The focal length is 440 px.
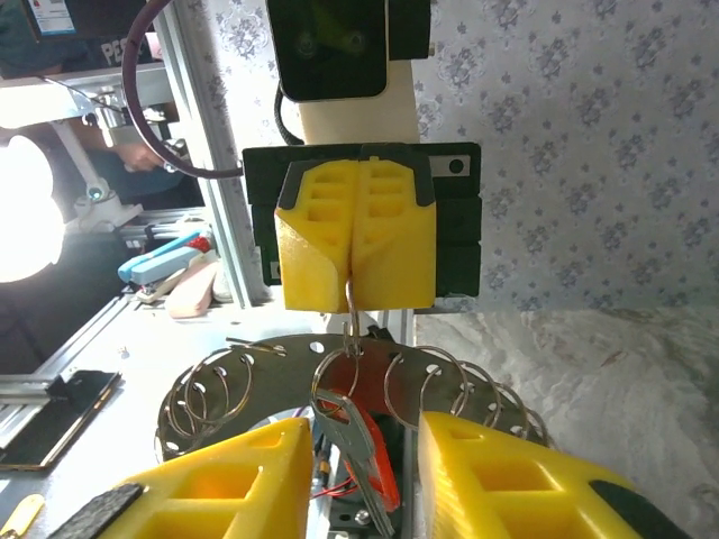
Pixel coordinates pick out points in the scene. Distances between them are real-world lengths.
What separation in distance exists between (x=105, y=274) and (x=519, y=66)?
1.117m

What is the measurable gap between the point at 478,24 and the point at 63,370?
78.5 centimetres

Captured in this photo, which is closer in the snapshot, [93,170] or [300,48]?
[300,48]

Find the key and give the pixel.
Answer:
[357, 440]

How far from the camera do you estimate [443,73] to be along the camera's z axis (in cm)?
59.0

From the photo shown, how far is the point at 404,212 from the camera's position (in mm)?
131

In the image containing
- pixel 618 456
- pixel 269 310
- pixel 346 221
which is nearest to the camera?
pixel 346 221

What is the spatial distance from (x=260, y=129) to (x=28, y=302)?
0.738 metres

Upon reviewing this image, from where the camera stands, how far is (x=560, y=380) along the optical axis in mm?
549

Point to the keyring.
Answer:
(281, 350)

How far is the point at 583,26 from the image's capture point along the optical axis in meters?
0.547

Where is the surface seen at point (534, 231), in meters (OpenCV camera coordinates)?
(0.270, -0.060, 0.682)

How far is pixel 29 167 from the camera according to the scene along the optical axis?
0.838m

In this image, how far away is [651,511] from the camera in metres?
0.057

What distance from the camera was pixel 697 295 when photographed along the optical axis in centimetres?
70.6

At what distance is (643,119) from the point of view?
0.590 metres

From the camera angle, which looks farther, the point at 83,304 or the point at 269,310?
the point at 83,304

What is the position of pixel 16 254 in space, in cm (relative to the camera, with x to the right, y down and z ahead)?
(-44.1, -2.0, 55.5)

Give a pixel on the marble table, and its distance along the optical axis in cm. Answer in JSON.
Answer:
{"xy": [607, 359], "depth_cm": 57.2}

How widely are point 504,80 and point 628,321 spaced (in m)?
0.387
